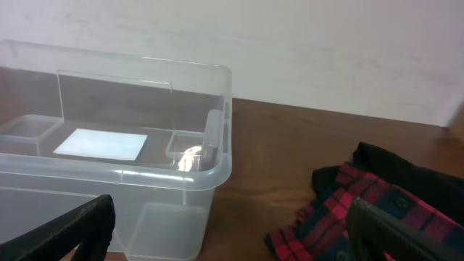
<question>left or right of the gripper, the plaid cloth located at (335, 212)?</question>
<answer>From the hand's current position, the plaid cloth located at (335, 212) is to the right.</answer>
